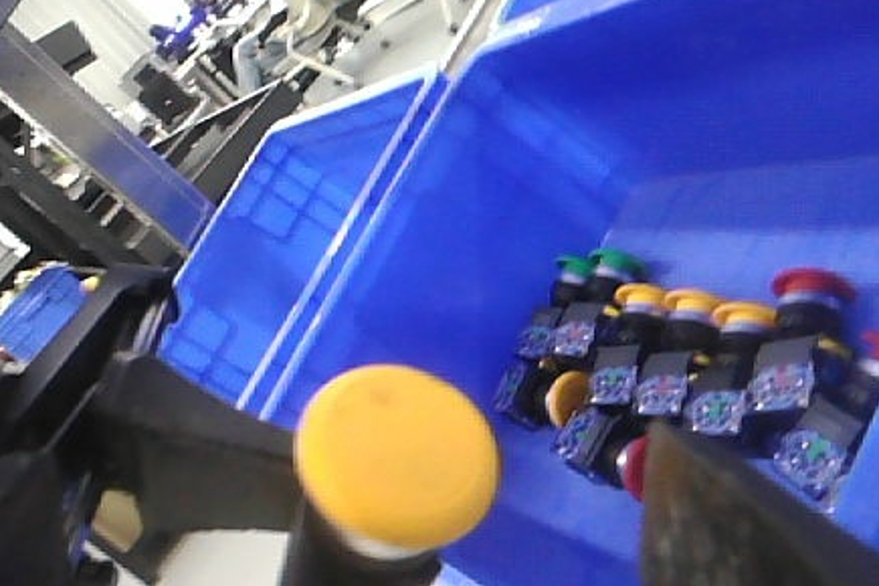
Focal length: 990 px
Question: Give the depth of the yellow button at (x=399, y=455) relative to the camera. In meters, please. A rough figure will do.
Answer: 0.18

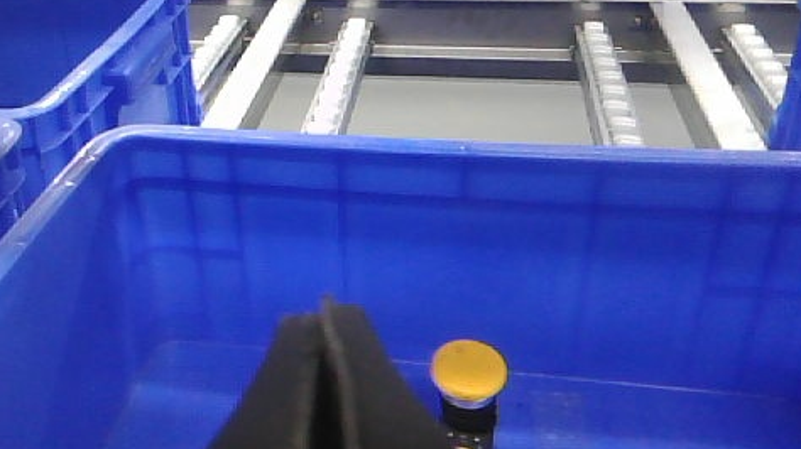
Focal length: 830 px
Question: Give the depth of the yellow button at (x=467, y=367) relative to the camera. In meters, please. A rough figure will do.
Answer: 0.43

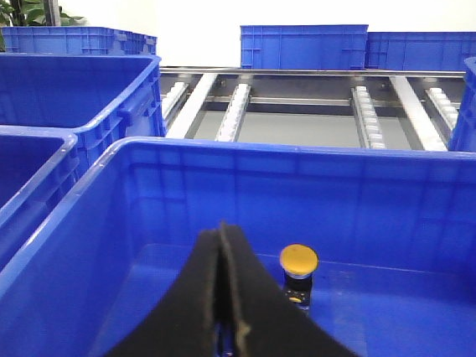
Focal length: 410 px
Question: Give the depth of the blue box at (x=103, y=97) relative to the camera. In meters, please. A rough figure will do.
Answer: 0.84

